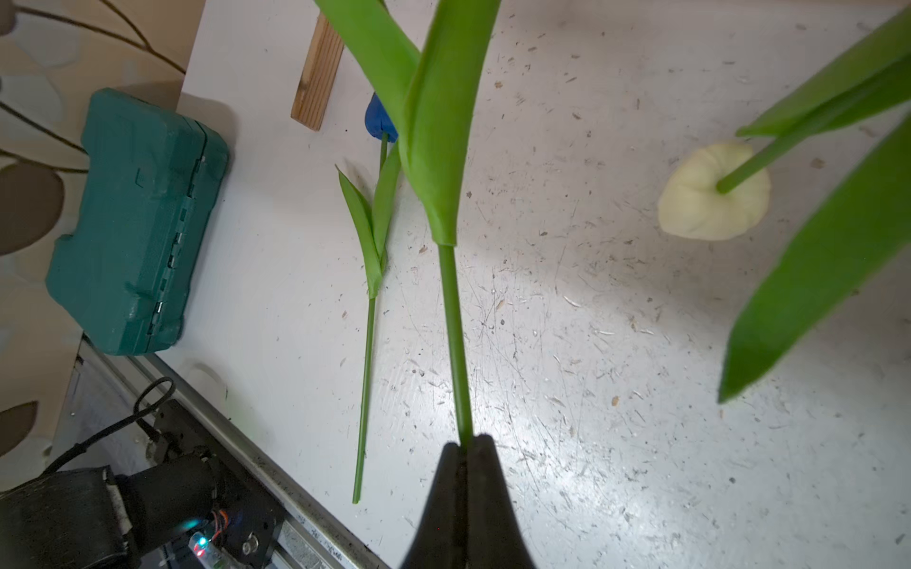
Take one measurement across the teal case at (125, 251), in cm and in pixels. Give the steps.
Real size ≈ 24.0 cm
Edge pixels: (99, 348), (165, 110)
Size in the image = √((165 - 99)² + (348 - 110)²) = 247 px
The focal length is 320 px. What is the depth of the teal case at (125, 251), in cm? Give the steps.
Distance = focal length × real size / size in the image = 320 × 24.0 / 247 = 31.1 cm
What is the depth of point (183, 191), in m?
0.330
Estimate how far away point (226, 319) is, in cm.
34.2
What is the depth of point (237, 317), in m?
0.336
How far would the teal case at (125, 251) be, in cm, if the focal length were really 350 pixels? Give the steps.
Distance = focal length × real size / size in the image = 350 × 24.0 / 247 = 34.0 cm
